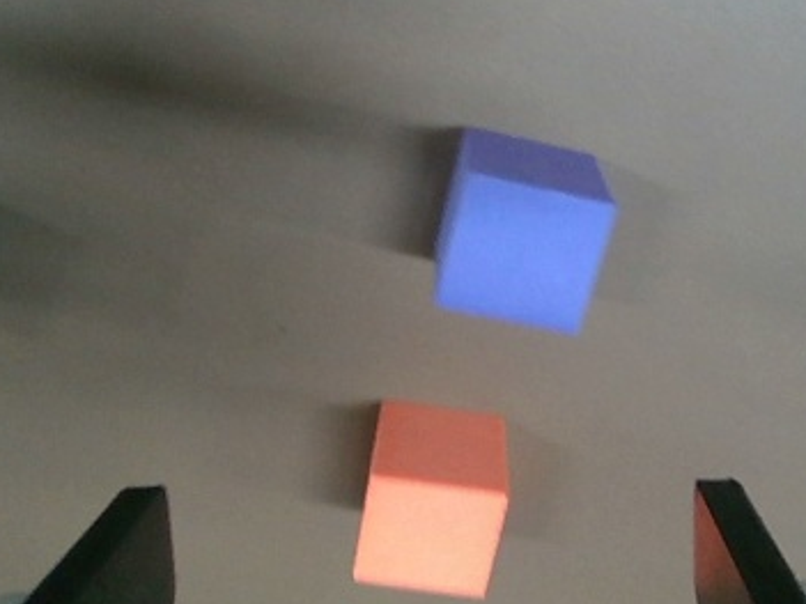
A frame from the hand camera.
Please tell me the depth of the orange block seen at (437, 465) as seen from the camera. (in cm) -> 41 centimeters from the camera.
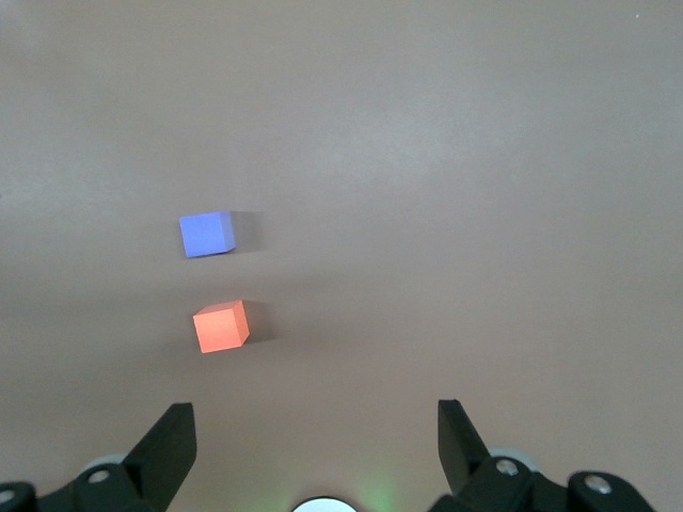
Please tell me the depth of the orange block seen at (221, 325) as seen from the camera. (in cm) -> 62 centimeters from the camera.
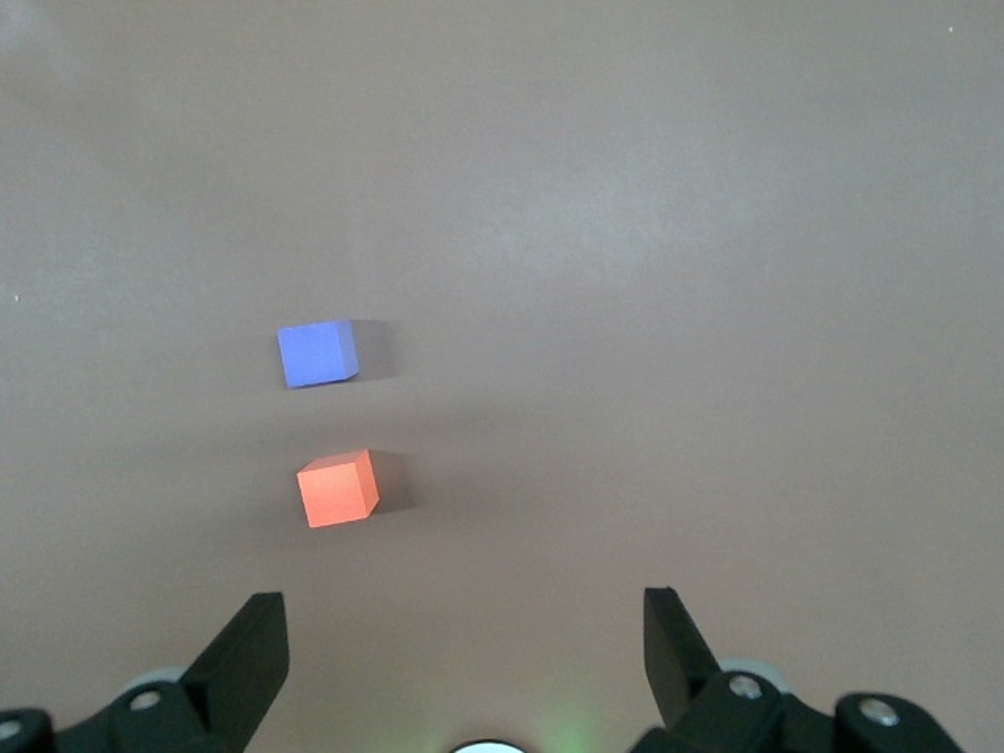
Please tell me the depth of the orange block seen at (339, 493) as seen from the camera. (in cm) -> 63 centimeters from the camera.
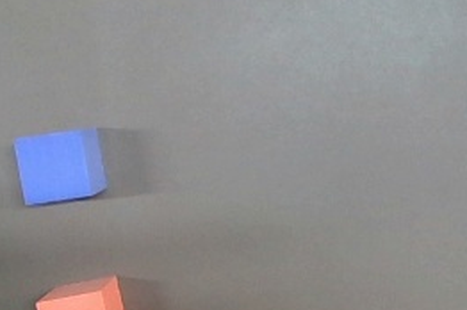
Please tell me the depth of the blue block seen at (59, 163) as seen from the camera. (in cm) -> 60 centimeters from the camera.
